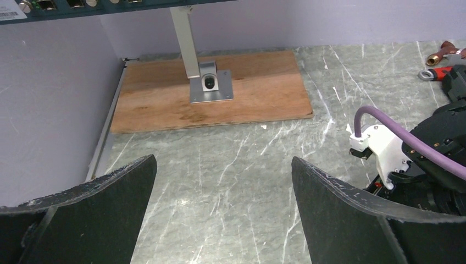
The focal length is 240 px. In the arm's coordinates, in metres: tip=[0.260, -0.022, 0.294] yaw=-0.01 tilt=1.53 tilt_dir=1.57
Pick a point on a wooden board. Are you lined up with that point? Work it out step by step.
Wooden board: pixel (154, 107)
Where the gripper would land if lowered straight down: (233, 250)
Error right in the image ≈ -0.182 m
Error up in the image ≈ 0.290 m
Image right, in the arm's axes = (cos(yaw), sin(yaw)) = (cos(-0.01), sin(-0.01)) = (1.000, -0.010)
Image up, in the arm's axes = (-sin(yaw), cos(yaw)) = (0.010, 1.000)
Move = error right × image right + error up × image up = -0.182 × (1.000, -0.010) + 0.290 × (0.010, 1.000) = (-0.179, 0.292) m
Target = tip + move = (0.260, -0.022) + (-0.179, 0.292) = (0.081, 0.270) m
Length of the move = √((-0.179)² + 0.292²) = 0.342 m
Lined up (within 0.02 m)? 0.342 ≥ 0.02, so no
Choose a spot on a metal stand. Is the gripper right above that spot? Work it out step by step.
Metal stand: pixel (211, 87)
Where the gripper would land if lowered straight down: (233, 250)
Error right in the image ≈ -0.051 m
Error up in the image ≈ 0.318 m
Image right, in the arm's axes = (cos(yaw), sin(yaw)) = (cos(-0.01), sin(-0.01)) = (1.000, -0.010)
Image up, in the arm's axes = (-sin(yaw), cos(yaw)) = (0.010, 1.000)
Move = error right × image right + error up × image up = -0.051 × (1.000, -0.010) + 0.318 × (0.010, 1.000) = (-0.048, 0.319) m
Target = tip + move = (0.260, -0.022) + (-0.048, 0.319) = (0.212, 0.297) m
Length of the move = √((-0.048)² + 0.319²) = 0.323 m
Lined up (within 0.02 m)? 0.323 ≥ 0.02, so no
